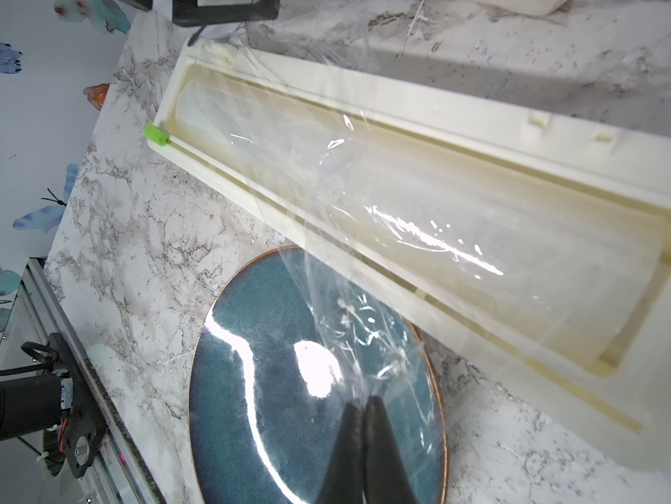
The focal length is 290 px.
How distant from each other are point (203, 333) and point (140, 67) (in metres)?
0.42

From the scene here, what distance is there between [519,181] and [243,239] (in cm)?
24.2

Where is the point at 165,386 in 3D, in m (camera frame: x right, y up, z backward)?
(-0.181, -0.134, -0.324)

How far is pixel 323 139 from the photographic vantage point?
0.17 metres

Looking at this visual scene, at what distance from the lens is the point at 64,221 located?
0.52 meters

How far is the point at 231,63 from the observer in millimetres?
211

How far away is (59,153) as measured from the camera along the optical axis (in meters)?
0.55

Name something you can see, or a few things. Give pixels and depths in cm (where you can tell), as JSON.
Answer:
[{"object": "plastic wrap", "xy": [387, 211]}, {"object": "green slider", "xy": [156, 133], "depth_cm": 23.0}]

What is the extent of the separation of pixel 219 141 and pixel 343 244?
0.13 meters

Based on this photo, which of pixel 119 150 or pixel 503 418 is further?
pixel 119 150

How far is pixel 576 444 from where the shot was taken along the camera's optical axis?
14.0 cm

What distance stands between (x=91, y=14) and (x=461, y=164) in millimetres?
685

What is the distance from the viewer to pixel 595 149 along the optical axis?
9.3cm

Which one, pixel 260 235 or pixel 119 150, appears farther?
pixel 119 150

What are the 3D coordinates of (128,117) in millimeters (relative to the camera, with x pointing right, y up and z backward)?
(-308, 187, -455)

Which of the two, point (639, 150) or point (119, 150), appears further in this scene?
point (119, 150)

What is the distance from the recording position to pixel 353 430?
7.9 cm

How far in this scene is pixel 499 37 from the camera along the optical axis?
188mm
